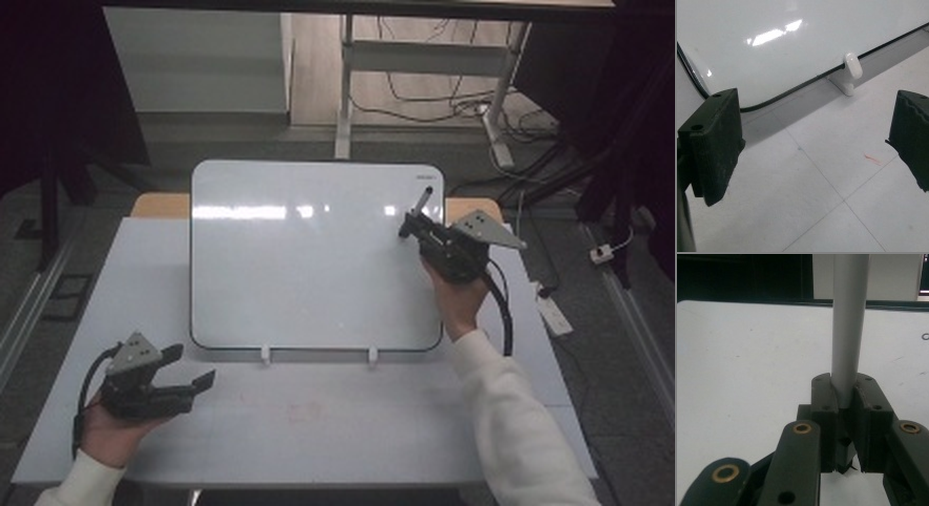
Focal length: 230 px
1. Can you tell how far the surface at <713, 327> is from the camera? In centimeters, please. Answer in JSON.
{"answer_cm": 26.4}
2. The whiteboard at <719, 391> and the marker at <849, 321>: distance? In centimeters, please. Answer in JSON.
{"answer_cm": 15.6}
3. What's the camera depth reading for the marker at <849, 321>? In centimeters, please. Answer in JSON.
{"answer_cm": 7.7}
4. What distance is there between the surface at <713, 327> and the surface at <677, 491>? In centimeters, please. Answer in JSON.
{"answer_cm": 16.9}
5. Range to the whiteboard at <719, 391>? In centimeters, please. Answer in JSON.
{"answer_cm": 20.3}
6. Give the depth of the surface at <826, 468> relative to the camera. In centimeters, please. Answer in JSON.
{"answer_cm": 7.9}
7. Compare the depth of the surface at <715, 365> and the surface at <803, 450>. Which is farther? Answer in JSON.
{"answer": "surface at <715, 365>"}
